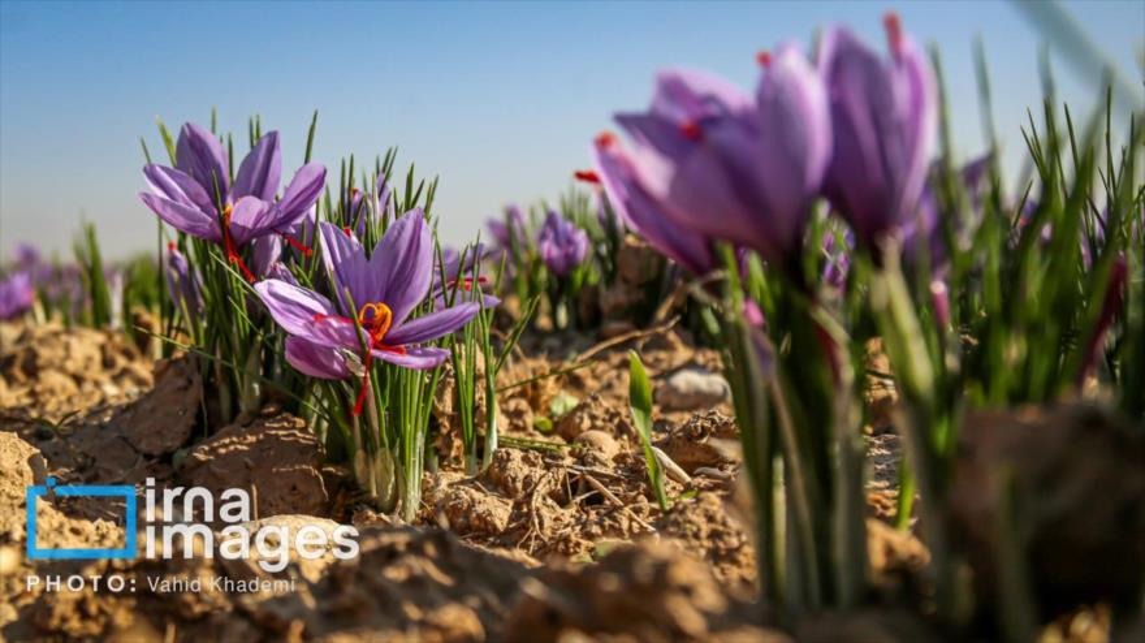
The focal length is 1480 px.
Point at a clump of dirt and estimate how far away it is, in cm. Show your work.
Location: (263, 465)
Edges: (189, 452), (325, 479)
Apparent span = √((325 − 189)² + (479 − 452)²) = 139 px
True span ≈ 4.5 cm
Distance = focal length × true span ÷ apparent span = 1480 × 4.5 ÷ 139 = 47.9 cm
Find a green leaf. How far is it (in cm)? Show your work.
Location: (646, 423)
Edges: (631, 350), (662, 510)
Apparent span = √((662 − 631)² + (510 − 350)²) = 163 px
True span ≈ 4.7 cm
Distance = focal length × true span ÷ apparent span = 1480 × 4.7 ÷ 163 = 42.7 cm
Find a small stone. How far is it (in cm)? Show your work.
Location: (692, 391)
Edges: (656, 395), (729, 387)
Apparent span = √((729 − 656)² + (395 − 387)²) = 73 px
True span ≈ 3.1 cm
Distance = focal length × true span ÷ apparent span = 1480 × 3.1 ÷ 73 = 62.8 cm
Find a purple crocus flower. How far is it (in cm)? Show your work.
Location: (878, 129)
Edges: (878, 244), (889, 14)
Apparent span = √((889 − 878)² + (244 − 14)²) = 230 px
True span ≈ 4.5 cm
Distance = focal length × true span ÷ apparent span = 1480 × 4.5 ÷ 230 = 29.0 cm
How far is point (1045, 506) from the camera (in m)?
0.279
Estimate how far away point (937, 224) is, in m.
0.302
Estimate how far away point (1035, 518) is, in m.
0.279
